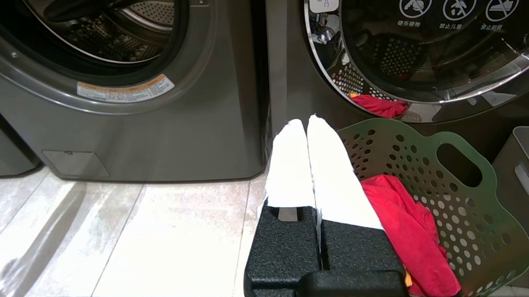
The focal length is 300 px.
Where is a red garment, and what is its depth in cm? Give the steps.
Position in the image: (385, 108)
Endpoints: (354, 101), (405, 111)
Span in the image = √((405 - 354)² + (111 - 101)²) = 52 px
True span ≈ 11.7 cm
Distance from the camera = focal length · true span / span in the image = 300 · 11.7 / 52 = 67.5 cm
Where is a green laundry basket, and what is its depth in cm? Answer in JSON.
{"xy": [485, 242], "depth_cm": 55.6}
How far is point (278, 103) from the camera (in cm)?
69.5
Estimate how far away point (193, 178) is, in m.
0.885
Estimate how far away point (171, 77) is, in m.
0.683
